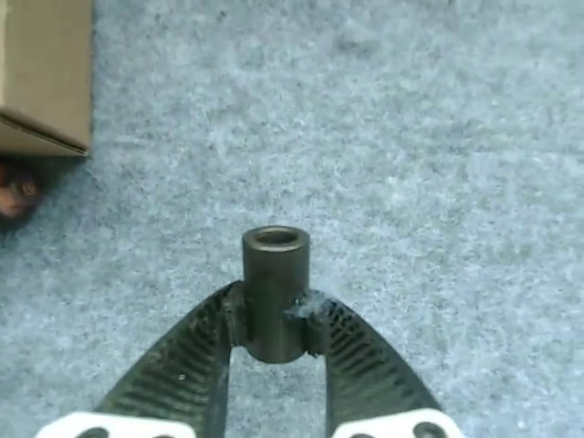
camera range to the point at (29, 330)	15.5 cm
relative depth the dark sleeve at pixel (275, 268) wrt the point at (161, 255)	-5.2 cm
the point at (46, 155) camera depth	15.5 cm
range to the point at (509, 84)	16.0 cm
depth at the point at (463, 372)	15.5 cm
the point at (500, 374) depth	15.5 cm
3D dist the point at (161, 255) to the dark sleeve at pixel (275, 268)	7.0 cm
